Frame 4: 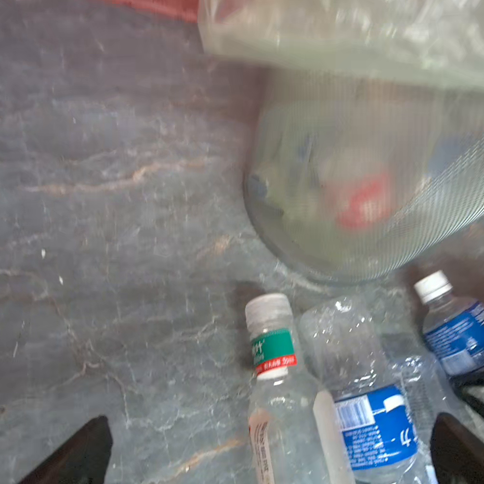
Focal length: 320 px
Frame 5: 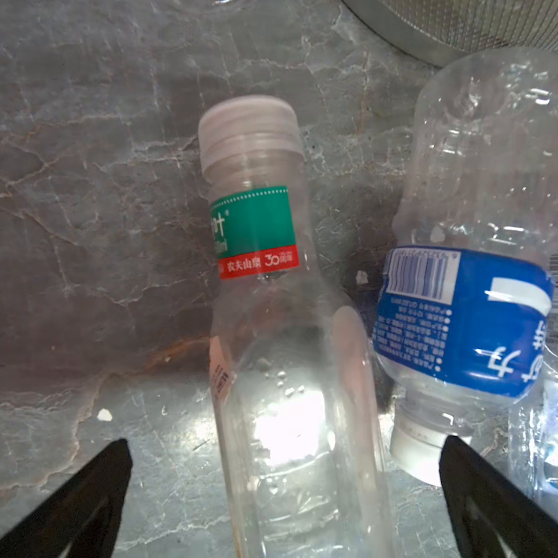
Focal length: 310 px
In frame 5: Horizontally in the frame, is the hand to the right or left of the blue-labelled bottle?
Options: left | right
left

